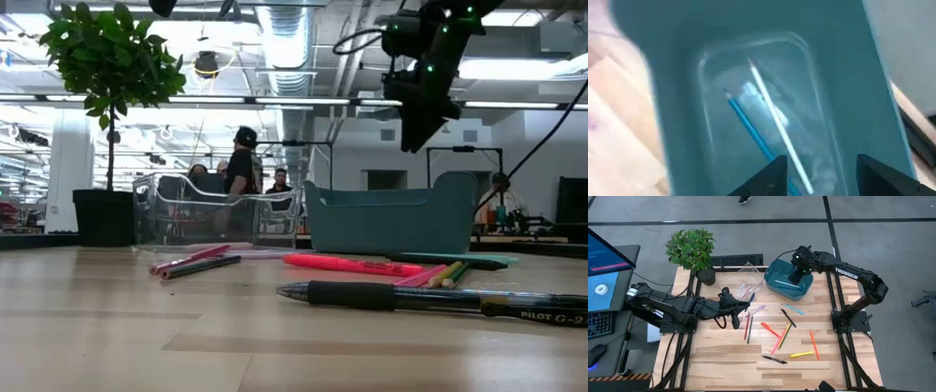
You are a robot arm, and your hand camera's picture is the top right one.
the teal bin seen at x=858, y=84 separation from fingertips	13 cm
